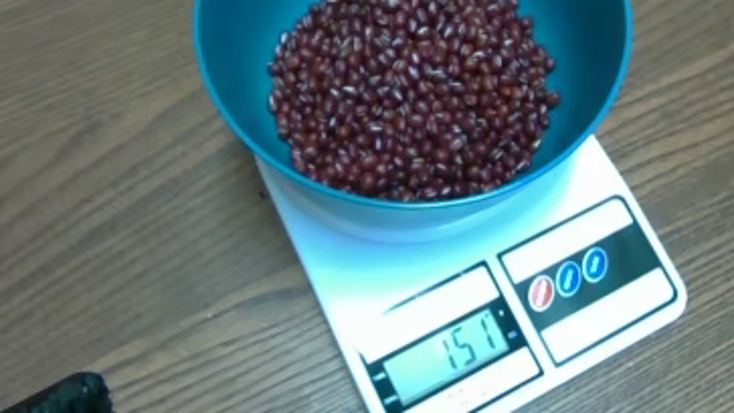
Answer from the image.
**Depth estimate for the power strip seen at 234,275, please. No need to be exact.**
not in this picture

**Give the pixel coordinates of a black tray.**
not in view

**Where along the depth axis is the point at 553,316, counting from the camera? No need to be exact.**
29 centimeters

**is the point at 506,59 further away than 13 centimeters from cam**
yes

